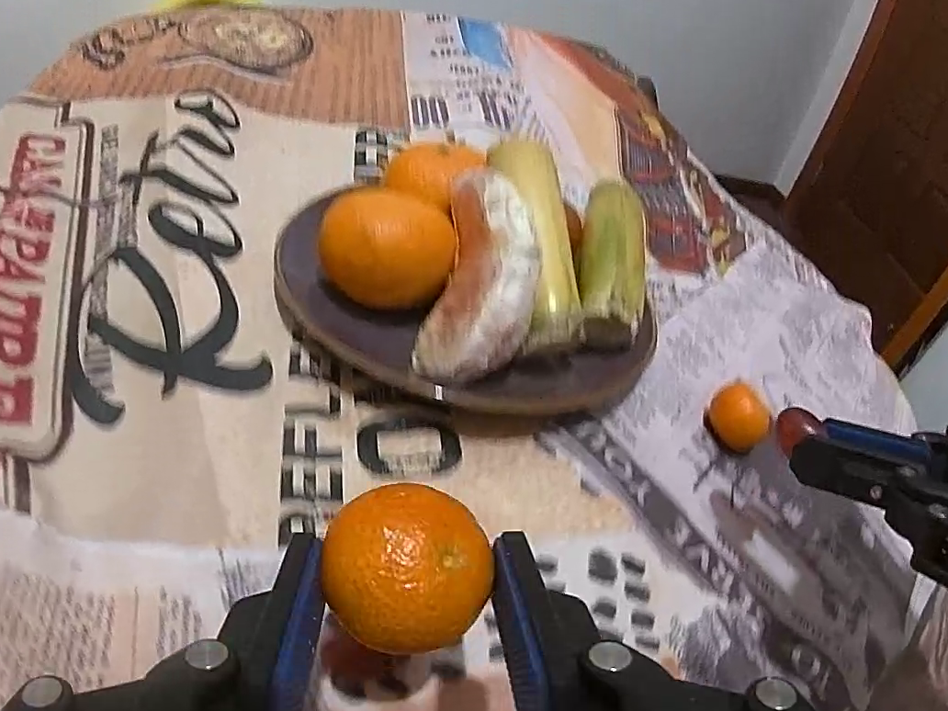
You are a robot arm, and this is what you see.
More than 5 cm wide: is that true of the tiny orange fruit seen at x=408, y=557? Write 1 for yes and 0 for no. 0
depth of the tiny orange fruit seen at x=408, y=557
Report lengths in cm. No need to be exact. 11 cm
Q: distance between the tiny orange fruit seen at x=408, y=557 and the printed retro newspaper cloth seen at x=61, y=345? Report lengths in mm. 206 mm
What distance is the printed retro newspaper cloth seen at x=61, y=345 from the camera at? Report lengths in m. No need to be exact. 0.22 m
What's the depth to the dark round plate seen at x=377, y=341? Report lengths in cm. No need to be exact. 24 cm
